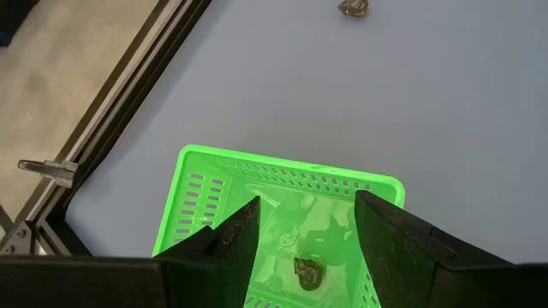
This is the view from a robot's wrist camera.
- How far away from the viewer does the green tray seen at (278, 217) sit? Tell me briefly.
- About 0.227 meters from the camera.
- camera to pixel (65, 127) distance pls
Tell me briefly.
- 1.444 meters or so.
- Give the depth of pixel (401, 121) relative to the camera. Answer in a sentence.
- It's roughly 0.216 meters from the lens.
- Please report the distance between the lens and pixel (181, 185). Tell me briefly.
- 0.202 meters, roughly.
